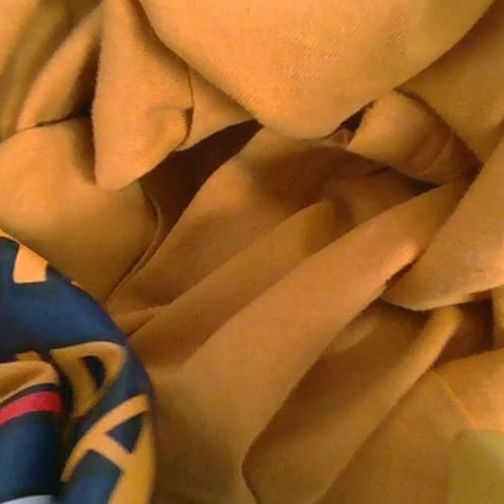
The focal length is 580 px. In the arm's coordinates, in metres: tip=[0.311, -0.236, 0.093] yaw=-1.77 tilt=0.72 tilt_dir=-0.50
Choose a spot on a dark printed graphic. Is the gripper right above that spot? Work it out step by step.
Dark printed graphic: pixel (28, 324)
Spot straight below the gripper: (199, 448)
Gap right in the image ≈ -0.031 m
Gap up in the image ≈ 0.020 m
Image right, in the arm's axes = (cos(yaw), sin(yaw)) = (cos(-1.77), sin(-1.77)) = (-0.198, -0.980)
Image up, in the arm's axes = (-sin(yaw), cos(yaw)) = (0.980, -0.198)
Move = gap right · image right + gap up · image up = -0.031 · (-0.198, -0.980) + 0.020 · (0.980, -0.198) = (0.026, 0.026) m
Target = tip + move = (0.311, -0.236) + (0.026, 0.026) = (0.337, -0.210) m
Length of the move = √(0.026² + 0.026²) = 0.037 m
Lined up (within 0.02 m)? 0.037 ≥ 0.02, so no
